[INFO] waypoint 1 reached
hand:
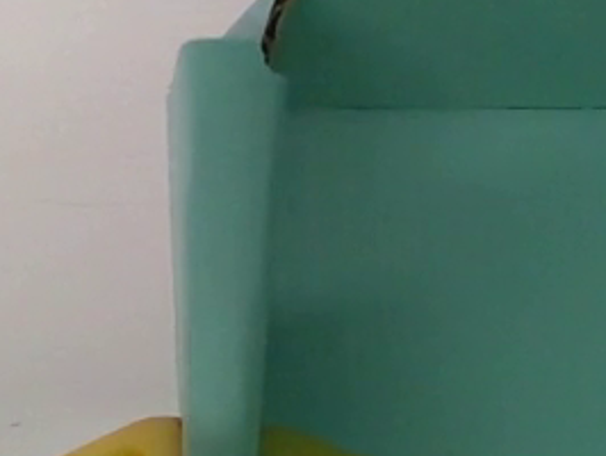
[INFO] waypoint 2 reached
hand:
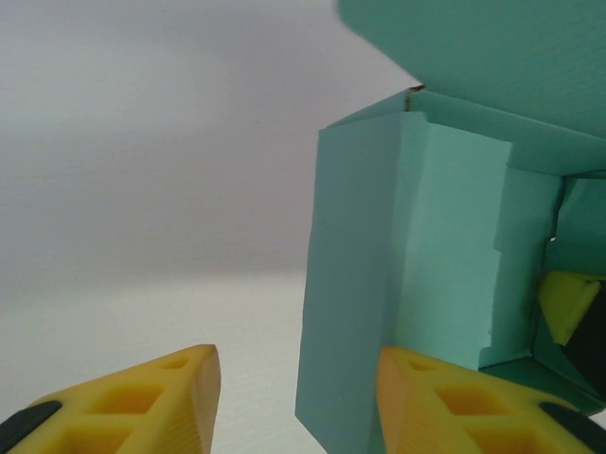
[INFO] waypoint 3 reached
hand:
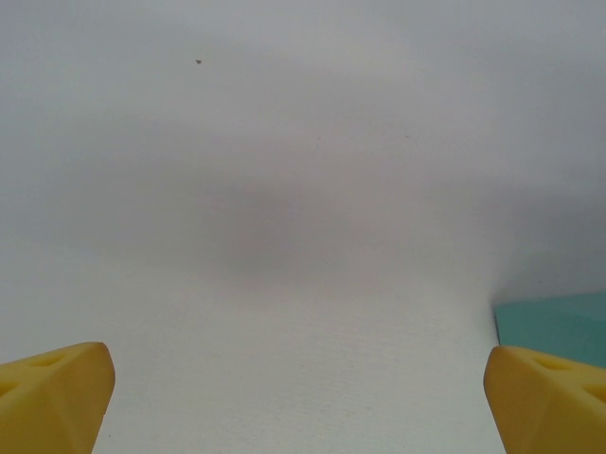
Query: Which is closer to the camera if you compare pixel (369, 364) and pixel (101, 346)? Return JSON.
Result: {"estimate": "pixel (101, 346)"}
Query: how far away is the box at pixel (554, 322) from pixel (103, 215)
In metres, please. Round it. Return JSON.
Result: {"estimate_m": 0.33}
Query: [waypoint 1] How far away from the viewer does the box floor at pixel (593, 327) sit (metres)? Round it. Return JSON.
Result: {"estimate_m": 0.16}
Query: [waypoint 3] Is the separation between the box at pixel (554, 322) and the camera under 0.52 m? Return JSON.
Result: {"estimate": true}
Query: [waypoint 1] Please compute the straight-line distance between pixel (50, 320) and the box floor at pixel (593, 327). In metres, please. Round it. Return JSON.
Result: {"estimate_m": 0.17}
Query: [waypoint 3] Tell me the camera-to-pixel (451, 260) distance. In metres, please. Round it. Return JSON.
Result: {"estimate_m": 0.28}
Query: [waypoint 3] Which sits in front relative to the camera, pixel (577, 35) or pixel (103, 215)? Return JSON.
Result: {"estimate": "pixel (103, 215)"}
